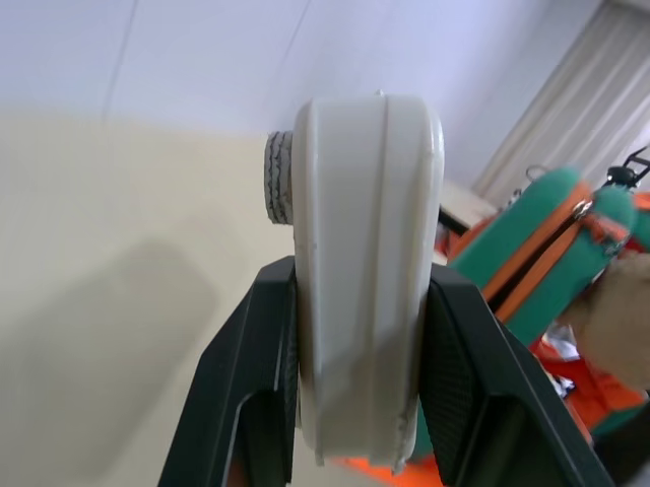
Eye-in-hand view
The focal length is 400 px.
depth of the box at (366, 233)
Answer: Approximately 0.073 m
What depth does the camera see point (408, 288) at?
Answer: Approximately 0.073 m
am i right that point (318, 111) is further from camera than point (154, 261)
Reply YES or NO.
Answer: NO
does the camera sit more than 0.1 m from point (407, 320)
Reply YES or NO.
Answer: NO
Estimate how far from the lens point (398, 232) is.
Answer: Approximately 0.072 m
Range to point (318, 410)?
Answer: Approximately 0.081 m
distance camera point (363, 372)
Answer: Approximately 0.078 m
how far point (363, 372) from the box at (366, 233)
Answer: Approximately 0.027 m
